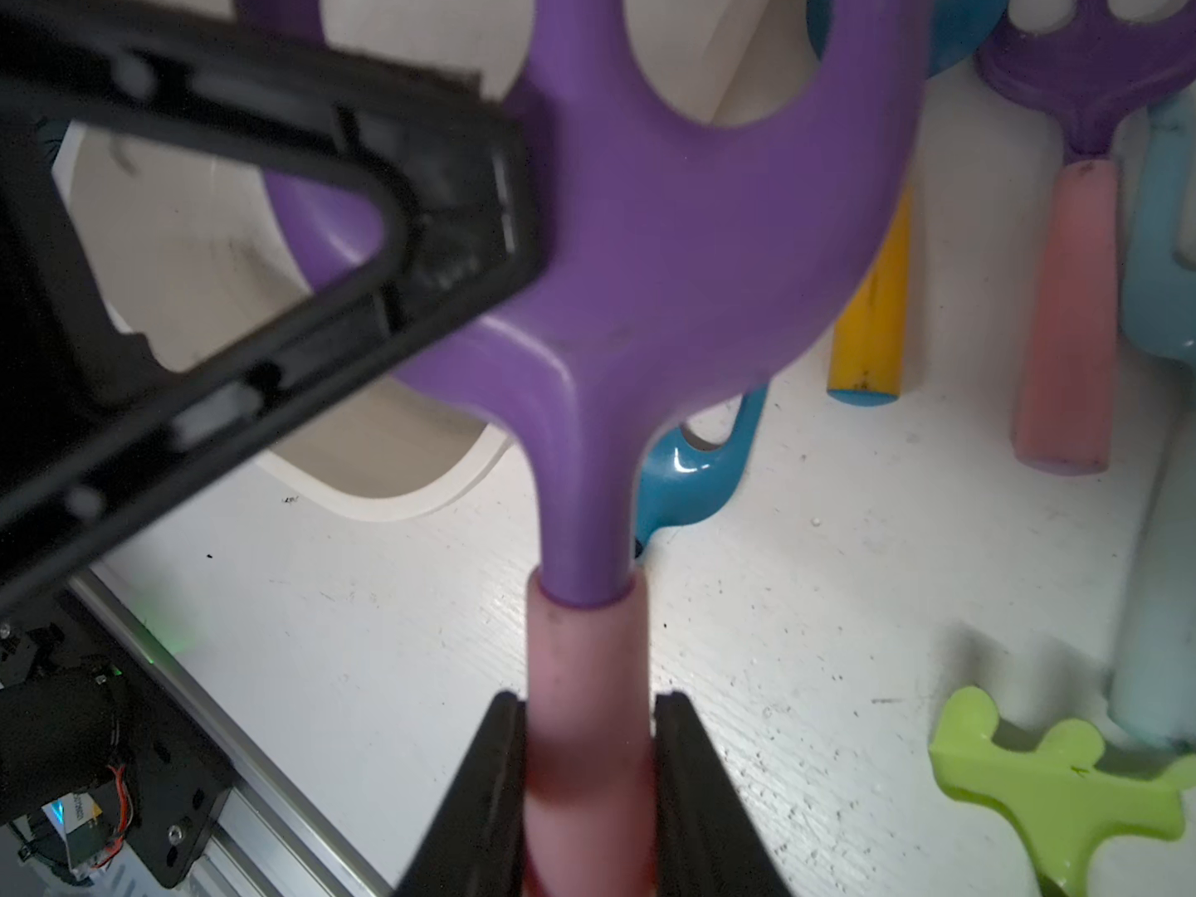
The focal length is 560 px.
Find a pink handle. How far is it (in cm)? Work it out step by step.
Pixel: (1071, 352)
Opposite edges: (1059, 472), (1079, 162)
Apparent span = sqrt((1079 - 1059)^2 + (472 - 162)^2) = 311 px
True span ≈ 10.3 cm
Depth = focal length * true span / apparent span = 560 * 10.3 / 311 = 18.5 cm
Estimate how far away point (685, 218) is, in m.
0.063
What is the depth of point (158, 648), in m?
0.331
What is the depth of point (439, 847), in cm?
6.4
